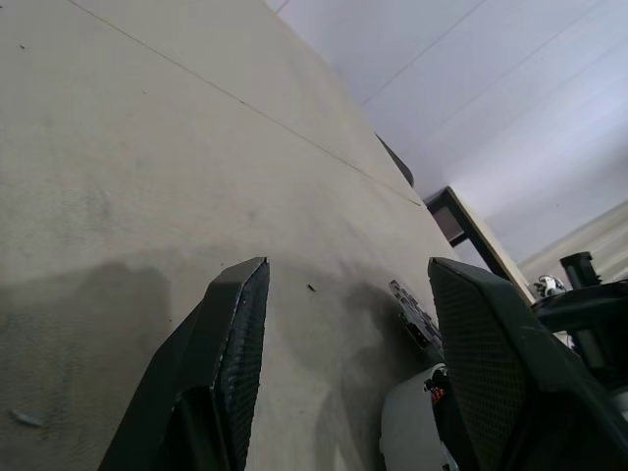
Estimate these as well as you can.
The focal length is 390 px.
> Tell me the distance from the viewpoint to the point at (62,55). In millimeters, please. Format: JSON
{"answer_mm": 151}
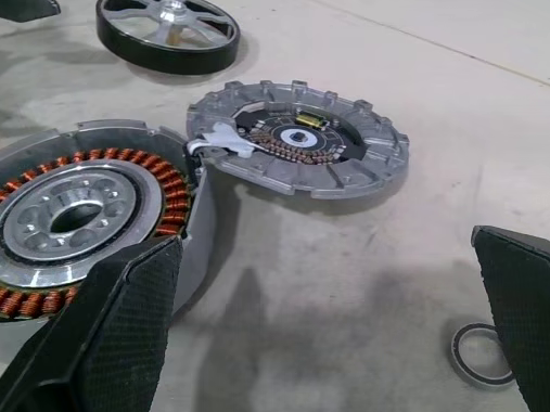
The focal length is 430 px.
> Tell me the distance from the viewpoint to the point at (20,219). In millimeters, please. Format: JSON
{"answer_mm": 145}
